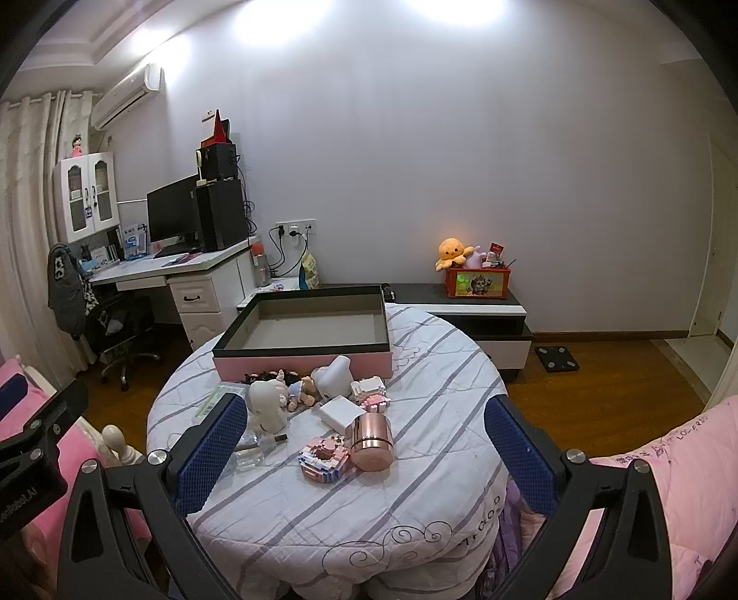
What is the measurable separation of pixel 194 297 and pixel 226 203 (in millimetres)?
527

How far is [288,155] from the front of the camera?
1.380 m

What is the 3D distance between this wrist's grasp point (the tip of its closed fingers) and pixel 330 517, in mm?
184

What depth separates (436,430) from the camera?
1.038ft

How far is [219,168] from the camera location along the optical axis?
1203 millimetres

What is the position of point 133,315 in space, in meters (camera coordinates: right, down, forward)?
(-1.566, -0.005, 1.476)

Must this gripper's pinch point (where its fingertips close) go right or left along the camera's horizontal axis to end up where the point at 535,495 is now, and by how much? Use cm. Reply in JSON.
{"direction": "right", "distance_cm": 5.1}

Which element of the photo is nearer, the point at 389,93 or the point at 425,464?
the point at 425,464

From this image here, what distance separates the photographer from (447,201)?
139.7 centimetres

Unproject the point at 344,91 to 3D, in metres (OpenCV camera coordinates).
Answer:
(-0.104, -1.217, 1.180)

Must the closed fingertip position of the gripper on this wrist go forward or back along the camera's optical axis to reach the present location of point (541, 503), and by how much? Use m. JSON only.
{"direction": "back", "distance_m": 0.071}

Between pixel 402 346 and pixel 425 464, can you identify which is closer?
pixel 425 464

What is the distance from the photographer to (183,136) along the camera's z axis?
134.9 centimetres

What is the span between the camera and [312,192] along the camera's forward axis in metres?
1.465

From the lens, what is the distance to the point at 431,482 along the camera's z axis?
252 mm

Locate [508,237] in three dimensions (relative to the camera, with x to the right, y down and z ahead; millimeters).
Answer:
(820, -452, 1426)

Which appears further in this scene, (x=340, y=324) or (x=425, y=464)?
(x=340, y=324)

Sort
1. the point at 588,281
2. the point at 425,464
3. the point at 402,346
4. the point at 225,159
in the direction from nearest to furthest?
the point at 425,464 → the point at 402,346 → the point at 225,159 → the point at 588,281

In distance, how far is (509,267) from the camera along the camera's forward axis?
4.918 feet

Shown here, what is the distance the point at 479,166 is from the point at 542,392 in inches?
49.11

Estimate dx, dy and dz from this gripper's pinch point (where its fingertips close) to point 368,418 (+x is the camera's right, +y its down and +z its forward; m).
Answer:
(0.004, 0.075, 0.170)

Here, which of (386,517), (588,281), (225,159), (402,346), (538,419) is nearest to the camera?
(386,517)

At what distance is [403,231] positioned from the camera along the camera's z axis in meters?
1.506

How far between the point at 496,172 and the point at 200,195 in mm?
1569

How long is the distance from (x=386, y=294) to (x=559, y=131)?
1.431 meters

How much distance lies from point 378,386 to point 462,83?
1599 mm

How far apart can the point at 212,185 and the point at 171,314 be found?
53.21 inches
